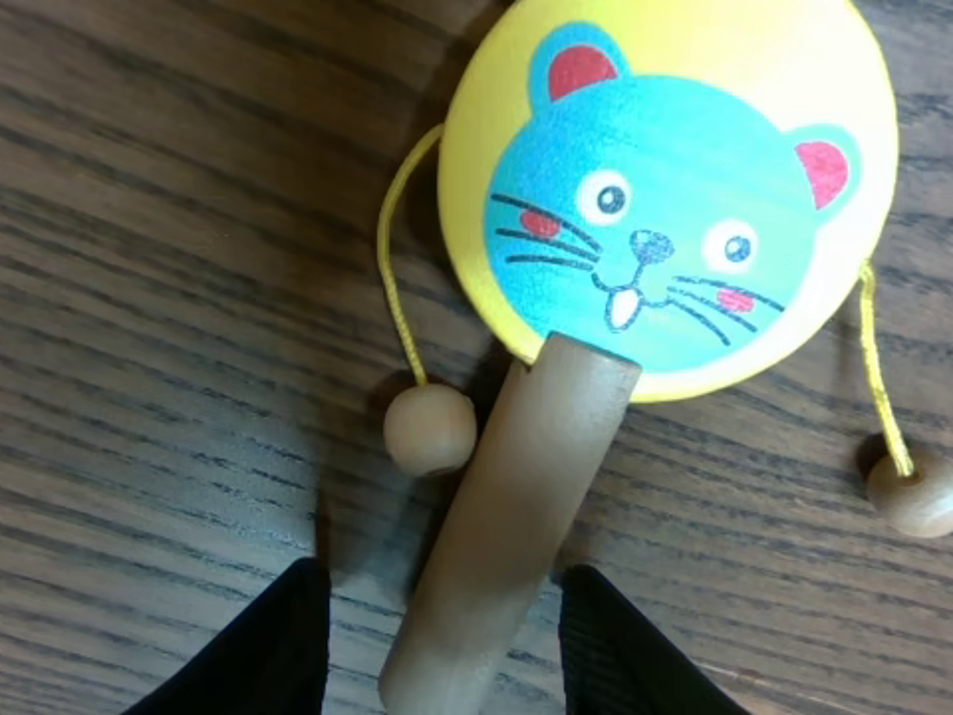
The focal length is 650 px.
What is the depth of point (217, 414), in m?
0.09
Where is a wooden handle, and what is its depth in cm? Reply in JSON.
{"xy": [562, 398], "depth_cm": 7.5}
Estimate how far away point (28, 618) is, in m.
0.10
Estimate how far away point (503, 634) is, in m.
0.09
